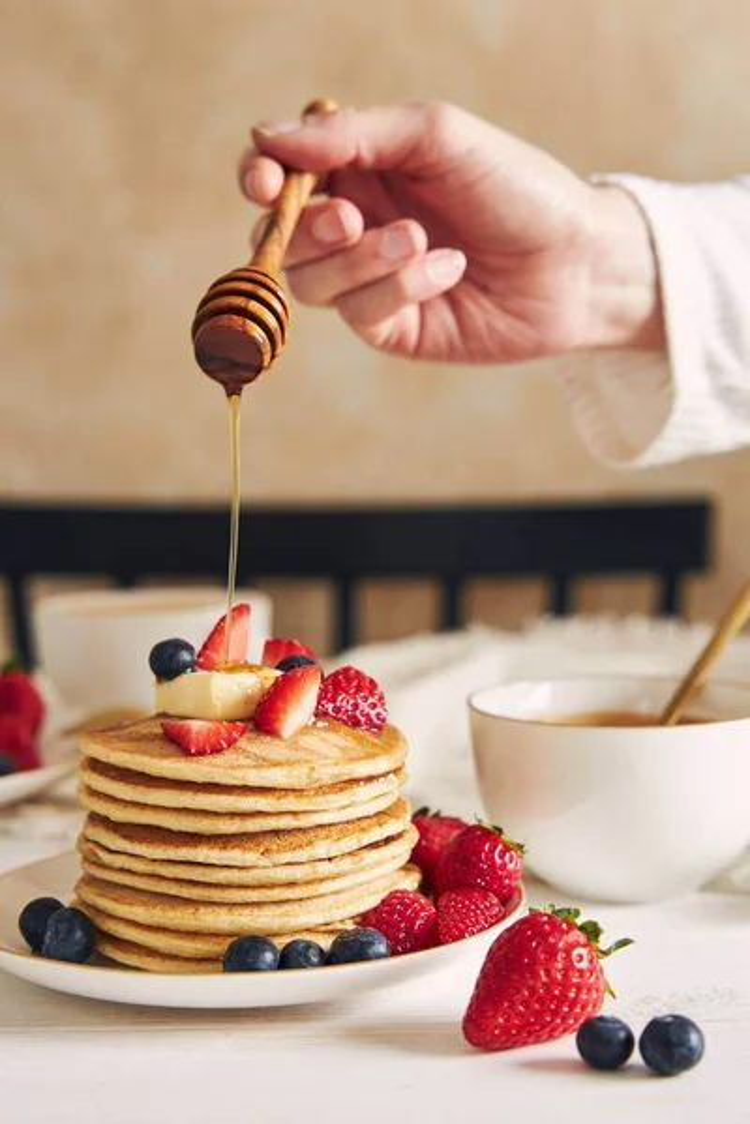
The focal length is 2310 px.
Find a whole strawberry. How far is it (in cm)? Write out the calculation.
Location: (539, 980)
Endpoints: (473, 1044), (597, 924)
Span in pixels = √((597 − 473)² + (1044 − 924)²) = 173 px
Actual span ≈ 4.7 cm
Depth = focal length × actual span / span in pixels = 2310 × 4.7 / 173 = 62.8 cm
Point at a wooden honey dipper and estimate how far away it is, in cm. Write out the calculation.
Location: (254, 296)
Endpoints: (224, 386), (329, 102)
Span in pixels = √((329 − 224)² + (386 − 102)²) = 303 px
Actual span ≈ 9.3 cm
Depth = focal length × actual span / span in pixels = 2310 × 9.3 / 303 = 70.9 cm
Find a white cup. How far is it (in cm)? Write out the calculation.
Location: (126, 639)
Endpoints: (40, 662), (270, 602)
Span in pixels = √((270 − 40)² + (662 − 602)²) = 238 px
Actual span ≈ 11.0 cm
Depth = focal length × actual span / span in pixels = 2310 × 11.0 / 238 = 106.8 cm
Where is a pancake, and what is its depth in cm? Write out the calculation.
Location: (240, 915)
Endpoints: (87, 903), (417, 885)
Span in pixels = √((417 − 87)² + (903 − 885)²) = 330 px
Actual span ≈ 9.8 cm
Depth = focal length × actual span / span in pixels = 2310 × 9.8 / 330 = 68.6 cm
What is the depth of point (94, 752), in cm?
70.4
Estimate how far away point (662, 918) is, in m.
0.758
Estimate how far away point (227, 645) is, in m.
0.753
